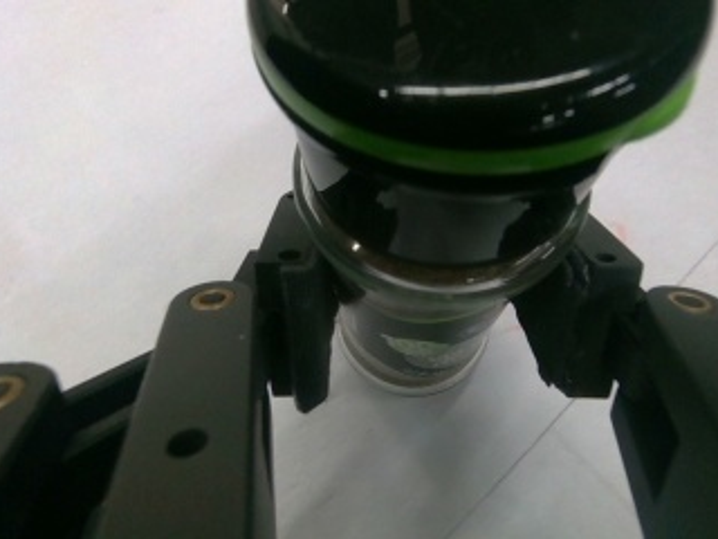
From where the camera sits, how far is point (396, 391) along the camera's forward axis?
13.0 centimetres

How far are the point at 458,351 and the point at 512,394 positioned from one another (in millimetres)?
47

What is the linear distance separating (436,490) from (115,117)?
162mm

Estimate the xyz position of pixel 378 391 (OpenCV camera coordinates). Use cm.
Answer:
(0.5, 3.3, 13.3)

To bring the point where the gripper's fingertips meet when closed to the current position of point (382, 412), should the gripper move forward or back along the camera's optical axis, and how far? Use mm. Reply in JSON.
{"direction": "forward", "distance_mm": 23}

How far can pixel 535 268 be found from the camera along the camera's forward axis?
0.062 metres

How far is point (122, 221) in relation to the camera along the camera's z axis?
0.160 m

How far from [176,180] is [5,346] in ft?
0.225

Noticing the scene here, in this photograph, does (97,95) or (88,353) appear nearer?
(88,353)

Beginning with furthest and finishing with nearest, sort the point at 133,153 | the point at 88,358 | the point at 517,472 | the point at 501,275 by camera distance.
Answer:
the point at 133,153, the point at 88,358, the point at 517,472, the point at 501,275

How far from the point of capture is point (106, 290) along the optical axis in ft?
0.495

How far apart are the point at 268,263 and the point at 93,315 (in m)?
0.101

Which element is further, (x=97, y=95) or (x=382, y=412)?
(x=97, y=95)

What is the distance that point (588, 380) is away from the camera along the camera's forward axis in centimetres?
7.3

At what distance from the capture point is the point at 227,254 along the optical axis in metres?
0.153

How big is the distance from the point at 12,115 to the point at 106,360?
10.4 centimetres

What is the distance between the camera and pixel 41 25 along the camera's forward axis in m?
0.199

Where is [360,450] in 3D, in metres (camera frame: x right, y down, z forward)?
(0.000, 0.047, 0.127)

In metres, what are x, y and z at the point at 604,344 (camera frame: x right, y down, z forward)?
(0.037, 0.011, 0.070)

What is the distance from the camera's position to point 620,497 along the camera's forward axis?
11.7 cm

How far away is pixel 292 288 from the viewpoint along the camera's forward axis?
0.069m

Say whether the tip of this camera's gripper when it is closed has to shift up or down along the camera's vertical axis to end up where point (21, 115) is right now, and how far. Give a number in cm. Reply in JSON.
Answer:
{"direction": "up", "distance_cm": 5.0}

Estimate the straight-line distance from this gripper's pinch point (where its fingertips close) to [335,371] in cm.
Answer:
4.7

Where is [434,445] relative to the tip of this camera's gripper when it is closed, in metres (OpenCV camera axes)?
(0.007, 0.051, 0.019)

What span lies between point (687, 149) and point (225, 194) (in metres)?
0.155

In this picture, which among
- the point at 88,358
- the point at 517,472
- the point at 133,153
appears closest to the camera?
the point at 517,472

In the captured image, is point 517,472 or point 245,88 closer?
point 517,472
